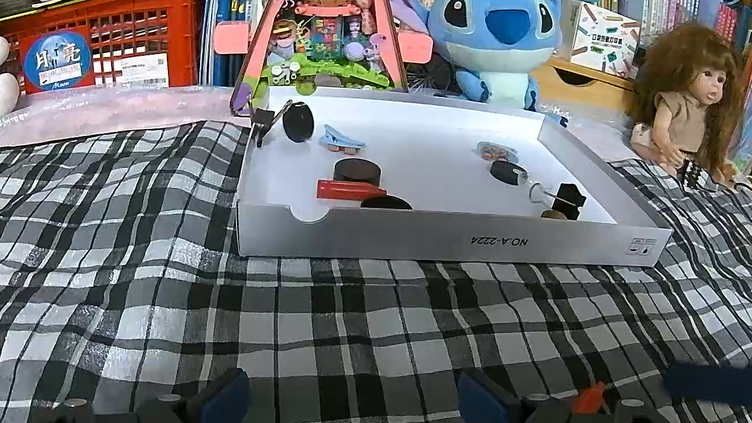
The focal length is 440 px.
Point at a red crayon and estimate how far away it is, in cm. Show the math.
Pixel: (351, 190)
Edges: (316, 189), (386, 194)
Span in pixels = √((386 − 316)² + (194 − 189)²) = 70 px
Physical span ≈ 4.6 cm
Depth = focal length × physical span ÷ span in pixels = 440 × 4.6 ÷ 70 = 28.9 cm
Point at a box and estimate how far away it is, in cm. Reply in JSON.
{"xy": [453, 248], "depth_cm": 23.9}
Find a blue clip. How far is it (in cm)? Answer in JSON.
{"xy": [343, 139], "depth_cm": 33.9}
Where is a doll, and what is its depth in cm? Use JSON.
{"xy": [691, 103], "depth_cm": 43.8}
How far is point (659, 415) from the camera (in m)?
0.076
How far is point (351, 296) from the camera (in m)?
0.218
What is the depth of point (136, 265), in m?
0.211
